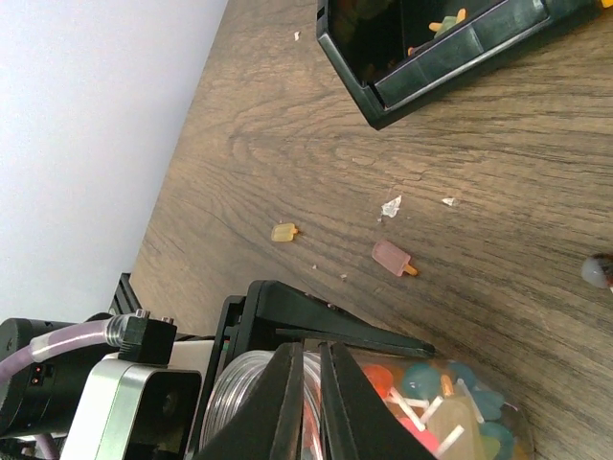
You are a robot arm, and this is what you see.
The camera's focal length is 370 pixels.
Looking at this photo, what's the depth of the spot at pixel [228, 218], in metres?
Estimated at 0.425 metres.
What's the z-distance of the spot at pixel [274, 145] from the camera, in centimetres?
Its depth is about 38.8 centimetres.
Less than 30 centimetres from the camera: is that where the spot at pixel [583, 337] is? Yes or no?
Yes
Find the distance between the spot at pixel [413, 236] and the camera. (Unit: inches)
9.1 inches from the camera.
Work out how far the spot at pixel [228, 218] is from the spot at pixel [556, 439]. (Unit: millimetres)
It comes to 347 millimetres.
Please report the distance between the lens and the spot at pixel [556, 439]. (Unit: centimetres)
Around 15.2 centimetres.
